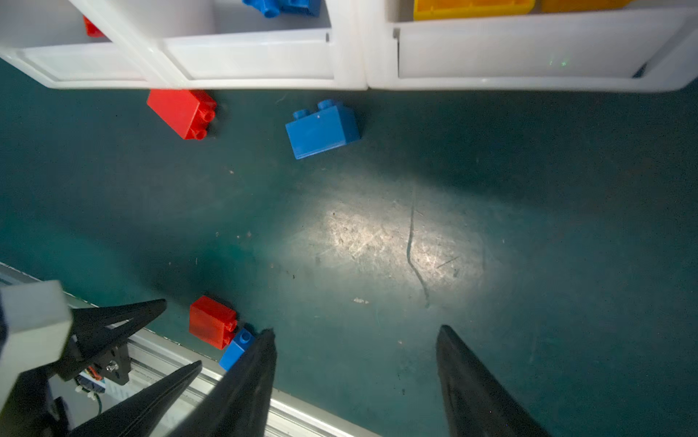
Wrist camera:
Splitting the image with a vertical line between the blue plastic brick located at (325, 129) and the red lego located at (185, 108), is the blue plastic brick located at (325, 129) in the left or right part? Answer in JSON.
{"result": "right"}
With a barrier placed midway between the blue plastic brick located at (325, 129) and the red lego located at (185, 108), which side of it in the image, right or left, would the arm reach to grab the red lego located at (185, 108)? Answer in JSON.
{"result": "left"}
